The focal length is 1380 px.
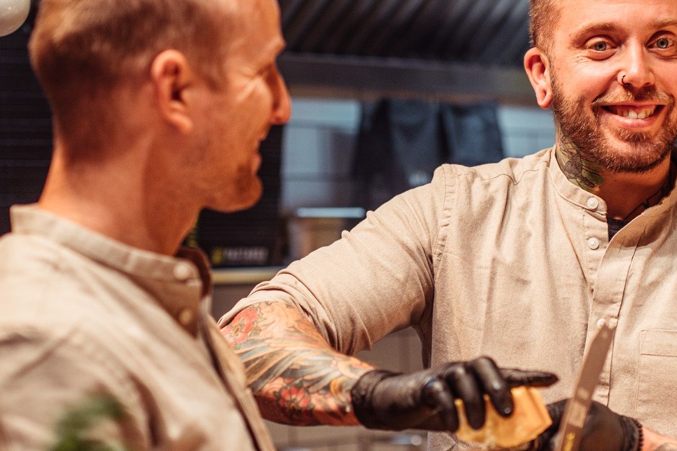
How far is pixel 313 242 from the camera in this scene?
11.0 ft

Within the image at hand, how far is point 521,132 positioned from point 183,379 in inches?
115

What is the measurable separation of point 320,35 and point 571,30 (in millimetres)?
1554

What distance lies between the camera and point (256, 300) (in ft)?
5.90

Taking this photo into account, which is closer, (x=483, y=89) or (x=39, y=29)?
(x=39, y=29)

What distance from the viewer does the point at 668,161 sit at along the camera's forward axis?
1.99 m

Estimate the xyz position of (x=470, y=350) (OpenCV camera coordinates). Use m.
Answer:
(0.18, 0.17, 1.92)

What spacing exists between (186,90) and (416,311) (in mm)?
876

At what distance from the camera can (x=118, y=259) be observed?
1.14 m

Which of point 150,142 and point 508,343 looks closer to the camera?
point 150,142

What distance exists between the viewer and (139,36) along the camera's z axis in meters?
1.15

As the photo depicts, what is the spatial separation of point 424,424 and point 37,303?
1.56 feet

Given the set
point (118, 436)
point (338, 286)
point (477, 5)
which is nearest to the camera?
point (118, 436)

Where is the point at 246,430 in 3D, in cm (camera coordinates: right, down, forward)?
(-8, 17, 117)

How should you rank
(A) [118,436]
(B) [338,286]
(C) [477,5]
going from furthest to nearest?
1. (C) [477,5]
2. (B) [338,286]
3. (A) [118,436]

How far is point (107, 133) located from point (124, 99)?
0.10 feet

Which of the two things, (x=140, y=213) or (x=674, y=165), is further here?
(x=674, y=165)

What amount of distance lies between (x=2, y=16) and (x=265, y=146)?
112 centimetres

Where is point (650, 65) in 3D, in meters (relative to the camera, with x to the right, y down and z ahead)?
(0.43, -0.22, 1.88)

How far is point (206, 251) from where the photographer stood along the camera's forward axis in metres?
3.09

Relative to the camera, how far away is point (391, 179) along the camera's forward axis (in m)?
3.45

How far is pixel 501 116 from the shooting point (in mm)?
3927

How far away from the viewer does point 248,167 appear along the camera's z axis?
124 centimetres
